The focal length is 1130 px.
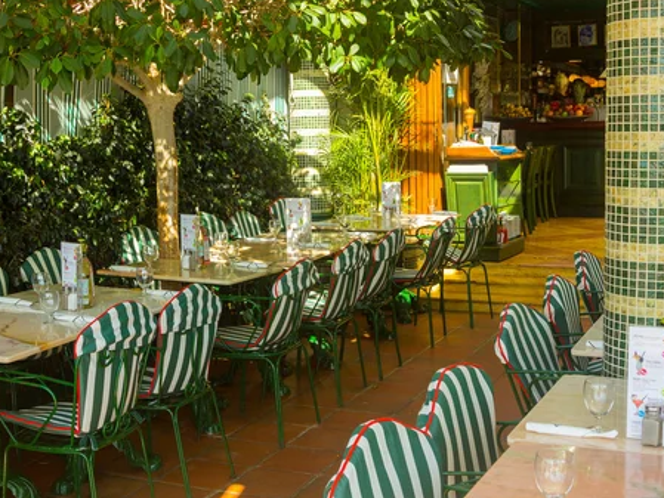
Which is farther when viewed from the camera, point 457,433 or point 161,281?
point 161,281

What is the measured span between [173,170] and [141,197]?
1.28m

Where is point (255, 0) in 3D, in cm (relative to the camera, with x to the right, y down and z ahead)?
(-45, -146, 666)

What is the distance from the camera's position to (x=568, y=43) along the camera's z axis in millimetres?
17195

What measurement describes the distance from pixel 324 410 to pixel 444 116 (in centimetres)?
646

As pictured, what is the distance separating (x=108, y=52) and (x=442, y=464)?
3.21 metres

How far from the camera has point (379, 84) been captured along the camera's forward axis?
11.5 metres

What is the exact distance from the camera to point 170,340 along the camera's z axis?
16.9ft

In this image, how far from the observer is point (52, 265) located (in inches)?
277

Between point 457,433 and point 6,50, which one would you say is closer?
point 457,433

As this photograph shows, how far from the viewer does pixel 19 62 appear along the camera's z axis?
5.25m

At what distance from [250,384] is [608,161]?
3713 millimetres

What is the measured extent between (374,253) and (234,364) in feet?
3.95

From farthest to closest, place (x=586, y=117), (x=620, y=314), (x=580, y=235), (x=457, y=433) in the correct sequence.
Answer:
(x=586, y=117) → (x=580, y=235) → (x=620, y=314) → (x=457, y=433)

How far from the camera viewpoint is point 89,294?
5960 mm

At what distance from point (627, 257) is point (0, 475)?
9.61 ft

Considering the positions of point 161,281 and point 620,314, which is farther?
point 161,281

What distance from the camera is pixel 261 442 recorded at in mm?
6329

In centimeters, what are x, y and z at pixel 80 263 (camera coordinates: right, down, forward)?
(-132, 8, 593)

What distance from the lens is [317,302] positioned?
7442mm

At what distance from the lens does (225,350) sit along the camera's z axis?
6408 millimetres

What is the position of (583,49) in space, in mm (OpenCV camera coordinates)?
(3786, -3007, 17167)

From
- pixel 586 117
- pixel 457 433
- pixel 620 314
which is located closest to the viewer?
pixel 457 433
